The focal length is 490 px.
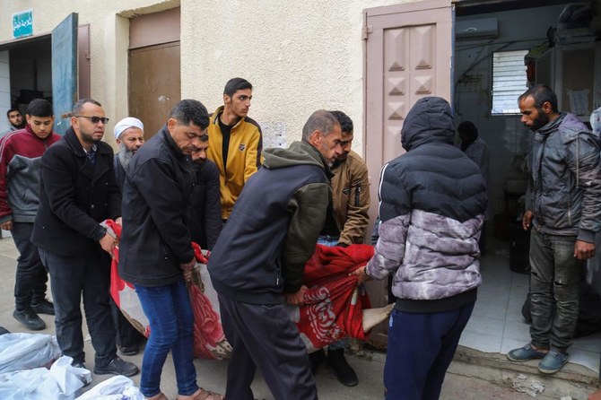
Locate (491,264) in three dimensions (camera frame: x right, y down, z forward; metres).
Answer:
(2.54, 0.86, 6.52)

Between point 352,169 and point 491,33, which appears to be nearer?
point 352,169

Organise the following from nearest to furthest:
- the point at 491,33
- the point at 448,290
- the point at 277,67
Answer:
the point at 448,290 < the point at 277,67 < the point at 491,33

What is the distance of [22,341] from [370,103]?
315 cm

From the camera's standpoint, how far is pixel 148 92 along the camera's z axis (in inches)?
228

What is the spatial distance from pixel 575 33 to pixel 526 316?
2.93 meters

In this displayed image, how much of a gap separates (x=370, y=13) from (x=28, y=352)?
3.58m

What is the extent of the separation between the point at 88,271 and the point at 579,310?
3905 millimetres

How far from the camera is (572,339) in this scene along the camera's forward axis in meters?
4.02

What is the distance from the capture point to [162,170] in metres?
2.75

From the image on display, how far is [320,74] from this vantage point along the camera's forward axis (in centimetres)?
427

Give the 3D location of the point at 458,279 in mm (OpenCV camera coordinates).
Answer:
(762, 382, 2352)

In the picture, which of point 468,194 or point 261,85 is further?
point 261,85

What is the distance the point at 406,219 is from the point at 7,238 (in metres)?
7.53

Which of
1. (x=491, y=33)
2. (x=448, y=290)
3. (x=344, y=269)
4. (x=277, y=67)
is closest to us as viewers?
(x=448, y=290)

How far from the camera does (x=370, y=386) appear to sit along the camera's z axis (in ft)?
11.5

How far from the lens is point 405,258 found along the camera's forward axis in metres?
2.41

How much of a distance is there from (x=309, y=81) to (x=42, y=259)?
2584mm

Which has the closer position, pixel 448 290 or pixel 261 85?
pixel 448 290

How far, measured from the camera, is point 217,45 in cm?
486

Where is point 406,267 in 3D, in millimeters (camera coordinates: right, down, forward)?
(522, 333, 2400)

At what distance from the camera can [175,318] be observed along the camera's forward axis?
3023 millimetres

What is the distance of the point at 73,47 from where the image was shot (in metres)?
5.70
